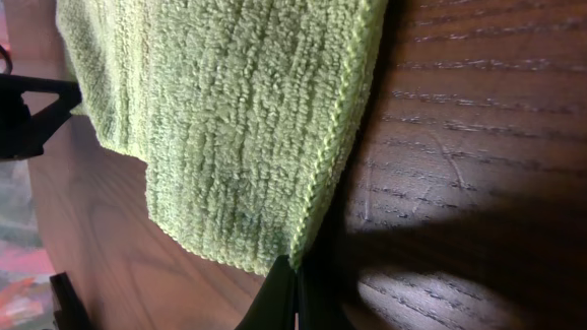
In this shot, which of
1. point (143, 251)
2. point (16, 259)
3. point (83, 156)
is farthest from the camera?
point (16, 259)

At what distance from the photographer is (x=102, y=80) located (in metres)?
0.197

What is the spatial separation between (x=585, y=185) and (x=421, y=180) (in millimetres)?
25

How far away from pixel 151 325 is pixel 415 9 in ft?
0.762

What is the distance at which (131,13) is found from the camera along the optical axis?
15.8 centimetres

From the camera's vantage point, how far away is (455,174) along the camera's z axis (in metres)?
0.061

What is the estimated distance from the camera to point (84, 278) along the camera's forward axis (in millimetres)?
376

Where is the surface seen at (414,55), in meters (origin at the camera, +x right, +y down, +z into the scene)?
(0.024, -0.021, 0.063)

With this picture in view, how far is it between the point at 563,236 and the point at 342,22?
0.055m

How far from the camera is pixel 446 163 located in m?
0.062

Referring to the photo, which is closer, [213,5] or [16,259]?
[213,5]

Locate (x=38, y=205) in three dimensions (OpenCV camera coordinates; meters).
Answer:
(-0.506, 0.080, 0.653)

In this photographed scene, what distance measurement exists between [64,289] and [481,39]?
0.580 metres

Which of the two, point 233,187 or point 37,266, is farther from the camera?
point 37,266

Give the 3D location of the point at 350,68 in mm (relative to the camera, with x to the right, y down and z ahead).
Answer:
(12, -20, 69)

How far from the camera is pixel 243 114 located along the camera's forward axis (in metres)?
0.085

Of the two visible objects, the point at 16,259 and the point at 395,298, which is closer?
the point at 395,298

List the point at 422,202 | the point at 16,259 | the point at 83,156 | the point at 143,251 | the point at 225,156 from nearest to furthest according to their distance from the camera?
1. the point at 422,202
2. the point at 225,156
3. the point at 143,251
4. the point at 83,156
5. the point at 16,259

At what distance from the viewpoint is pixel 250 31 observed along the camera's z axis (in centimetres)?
7.9

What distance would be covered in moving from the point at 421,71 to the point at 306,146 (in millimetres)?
31

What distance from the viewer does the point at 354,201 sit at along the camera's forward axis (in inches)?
3.12

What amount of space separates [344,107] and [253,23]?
0.099 feet

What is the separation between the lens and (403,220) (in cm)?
7.1
